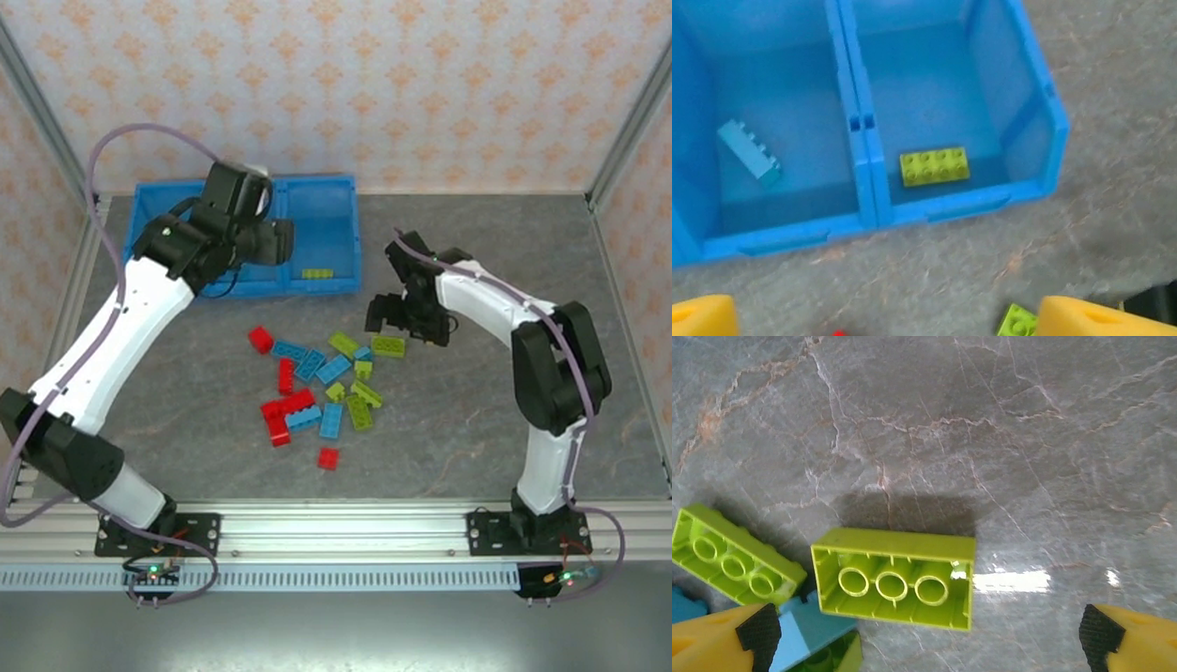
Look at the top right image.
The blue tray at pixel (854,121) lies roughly 22.9 cm from the fingertips.
